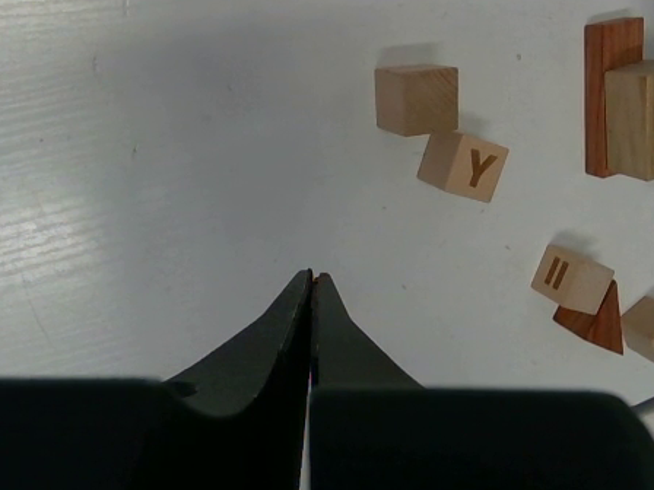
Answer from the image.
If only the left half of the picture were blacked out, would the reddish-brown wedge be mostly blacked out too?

no

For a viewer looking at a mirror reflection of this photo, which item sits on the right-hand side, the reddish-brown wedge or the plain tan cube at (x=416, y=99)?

the plain tan cube

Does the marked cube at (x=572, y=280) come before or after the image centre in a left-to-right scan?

after

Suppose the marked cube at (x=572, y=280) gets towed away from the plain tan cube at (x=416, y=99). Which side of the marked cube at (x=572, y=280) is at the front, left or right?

right

